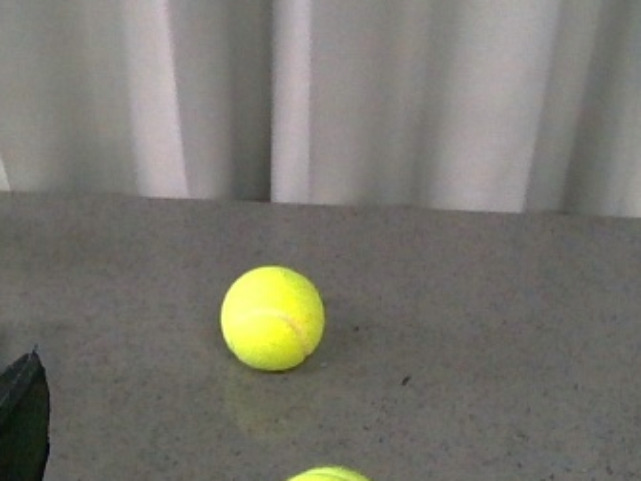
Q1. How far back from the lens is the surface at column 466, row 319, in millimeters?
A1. Relative to the camera, the surface at column 466, row 319 sits at a depth of 577 mm.

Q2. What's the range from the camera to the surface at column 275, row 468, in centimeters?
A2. The surface at column 275, row 468 lies at roughly 44.7 cm from the camera.

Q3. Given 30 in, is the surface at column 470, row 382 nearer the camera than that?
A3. Yes.

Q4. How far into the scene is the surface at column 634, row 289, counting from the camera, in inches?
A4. The surface at column 634, row 289 is at a depth of 24.4 in.

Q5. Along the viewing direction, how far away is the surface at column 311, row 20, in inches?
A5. The surface at column 311, row 20 sits 23.9 in from the camera.

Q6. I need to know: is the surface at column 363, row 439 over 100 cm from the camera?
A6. No.

